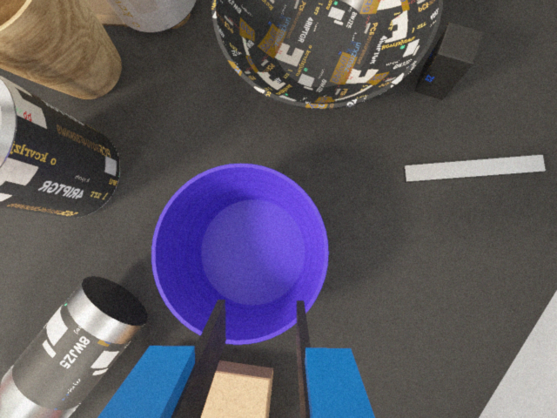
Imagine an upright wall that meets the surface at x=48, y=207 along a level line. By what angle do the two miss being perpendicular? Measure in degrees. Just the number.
90
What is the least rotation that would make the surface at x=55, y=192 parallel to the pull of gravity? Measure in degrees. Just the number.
0
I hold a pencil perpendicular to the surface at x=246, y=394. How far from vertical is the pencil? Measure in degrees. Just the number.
0
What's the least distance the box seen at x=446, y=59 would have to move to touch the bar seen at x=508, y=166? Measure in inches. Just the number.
1.9
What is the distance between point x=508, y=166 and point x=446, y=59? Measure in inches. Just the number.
3.6
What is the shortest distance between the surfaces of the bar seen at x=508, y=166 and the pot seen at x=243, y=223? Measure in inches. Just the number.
3.1
